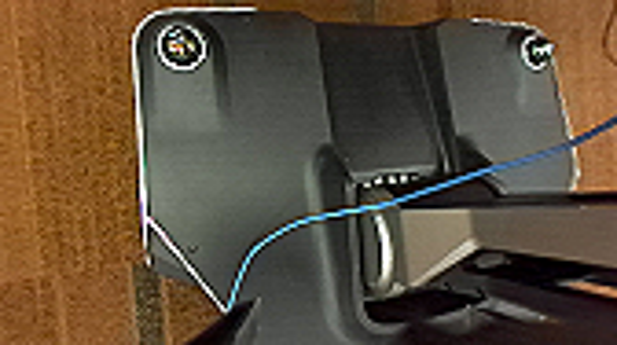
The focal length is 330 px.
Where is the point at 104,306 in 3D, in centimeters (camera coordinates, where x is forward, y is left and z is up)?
(61.8, 37.8, -24.9)

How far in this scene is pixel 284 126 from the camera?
413 millimetres

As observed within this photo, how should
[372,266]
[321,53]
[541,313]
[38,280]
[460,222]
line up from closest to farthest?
[541,313], [460,222], [372,266], [321,53], [38,280]

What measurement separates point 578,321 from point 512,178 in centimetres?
35.9

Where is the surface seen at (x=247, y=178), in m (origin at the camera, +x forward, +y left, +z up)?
(0.395, 0.071, -0.006)

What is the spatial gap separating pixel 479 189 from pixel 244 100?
0.30 m

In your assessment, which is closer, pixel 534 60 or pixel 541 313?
pixel 541 313

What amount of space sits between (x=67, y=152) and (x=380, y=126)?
553mm

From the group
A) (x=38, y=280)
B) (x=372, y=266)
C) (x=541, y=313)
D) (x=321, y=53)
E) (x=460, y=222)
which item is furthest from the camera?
(x=38, y=280)

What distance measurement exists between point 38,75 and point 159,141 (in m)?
0.40

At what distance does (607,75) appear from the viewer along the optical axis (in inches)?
39.36

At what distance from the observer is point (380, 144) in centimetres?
47.4

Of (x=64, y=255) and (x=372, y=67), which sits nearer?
(x=372, y=67)

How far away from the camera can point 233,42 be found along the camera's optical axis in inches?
16.26

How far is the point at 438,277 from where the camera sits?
0.30 m

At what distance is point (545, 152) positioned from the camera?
249 mm

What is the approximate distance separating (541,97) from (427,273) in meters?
0.42

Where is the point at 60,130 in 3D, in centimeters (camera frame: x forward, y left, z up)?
(60.0, 44.6, 7.7)

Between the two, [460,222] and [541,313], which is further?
[460,222]

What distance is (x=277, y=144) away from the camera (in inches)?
16.05

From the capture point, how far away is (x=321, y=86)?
43.1 centimetres

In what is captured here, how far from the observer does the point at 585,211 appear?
0.19 m

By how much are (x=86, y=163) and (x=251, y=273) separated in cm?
43.2
